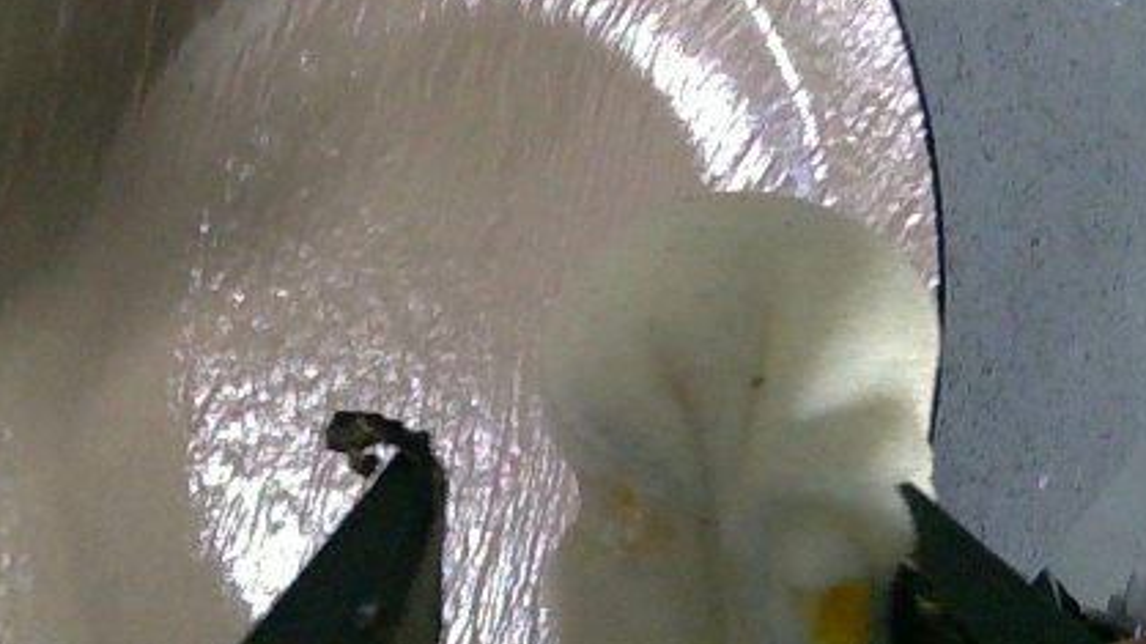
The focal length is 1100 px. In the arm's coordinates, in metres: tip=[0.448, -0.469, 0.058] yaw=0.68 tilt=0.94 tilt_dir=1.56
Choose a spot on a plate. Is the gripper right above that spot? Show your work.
Plate: pixel (190, 253)
Where the gripper would land: (612, 470)
Error right in the picture ≈ -0.010 m
Error up in the picture ≈ 0.025 m
Picture right, in the arm's axes = (cos(yaw), sin(yaw)) = (cos(0.68), sin(0.68)) = (0.778, 0.629)
Picture up, in the arm's axes = (-sin(yaw), cos(yaw)) = (-0.629, 0.778)
Move = error right × picture right + error up × picture up = -0.010 × (0.778, 0.629) + 0.025 × (-0.629, 0.778) = (-0.024, 0.013) m
Target = tip + move = (0.448, -0.469) + (-0.024, 0.013) = (0.424, -0.456) m
Distance to move = √((-0.024)² + 0.013²) = 0.027 m
Lined up (within 0.02 m)? 0.027 ≥ 0.02, so no
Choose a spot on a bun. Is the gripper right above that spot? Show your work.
Bun: pixel (736, 530)
Where the gripper would land: (612, 470)
Error right in the picture ≈ -0.003 m
Error up in the picture ≈ -0.004 m
Picture right, in the arm's axes = (cos(yaw), sin(yaw)) = (cos(0.68), sin(0.68)) = (0.778, 0.629)
Picture up, in the arm's axes = (-sin(yaw), cos(yaw)) = (-0.629, 0.778)
Move = error right × picture right + error up × picture up = -0.003 × (0.778, 0.629) + (-0.004) × (-0.629, 0.778) = (0.000, -0.005) m
Target = tip + move = (0.448, -0.469) + (0.000, -0.005) = (0.448, -0.474) m
Distance to move = √(0.000² + (-0.005)²) = 0.005 m
Lined up (within 0.02 m)? 0.005 < 0.02, so yes
